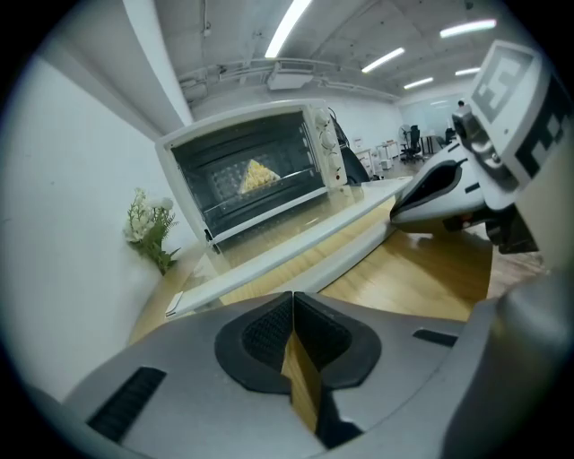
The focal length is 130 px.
Calculate the distance from pixel x=347, y=294 to pixel x=243, y=167. [cm] Round it.
Answer: 32 cm
Which of these two is further from the camera: pixel x=343, y=122, pixel x=243, y=167?
Answer: Pixel x=343, y=122
which one is more distant pixel x=381, y=120 or pixel x=213, y=196
Answer: Pixel x=381, y=120
What is the distance between the camera and pixel x=347, y=294, in cm? Round it.
Answer: 12 cm
Identify whichever of pixel x=180, y=207 and pixel x=392, y=145 lies farther from the camera.
Answer: Pixel x=392, y=145
